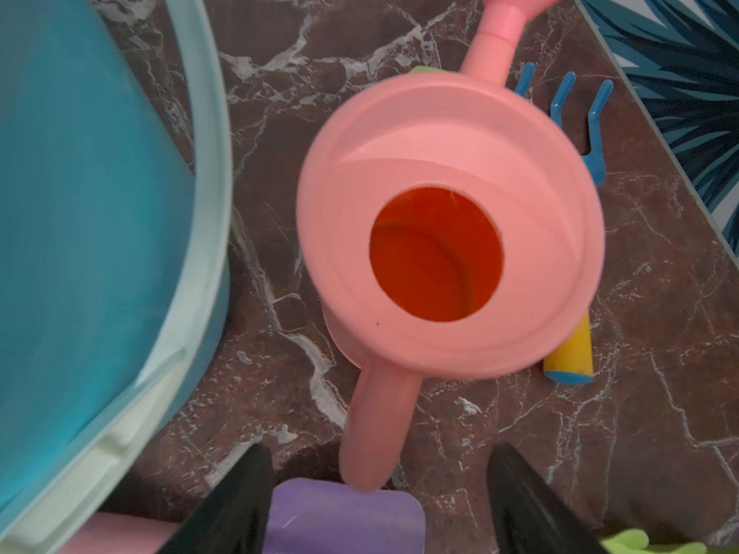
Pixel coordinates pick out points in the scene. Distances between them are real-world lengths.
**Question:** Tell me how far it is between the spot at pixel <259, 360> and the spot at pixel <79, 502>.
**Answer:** That's roughly 112 millimeters.

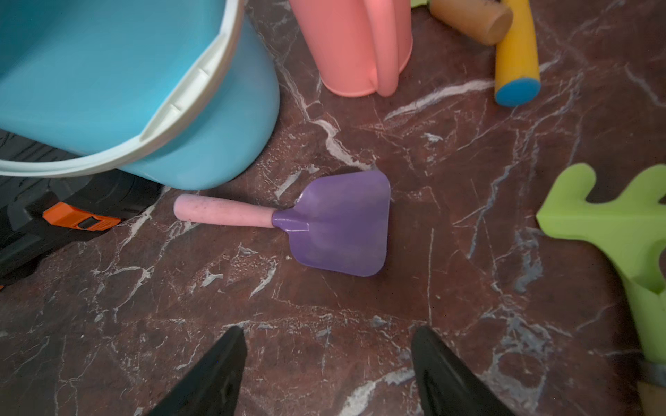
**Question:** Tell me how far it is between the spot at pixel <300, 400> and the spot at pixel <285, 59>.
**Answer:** That's roughly 321 millimeters.

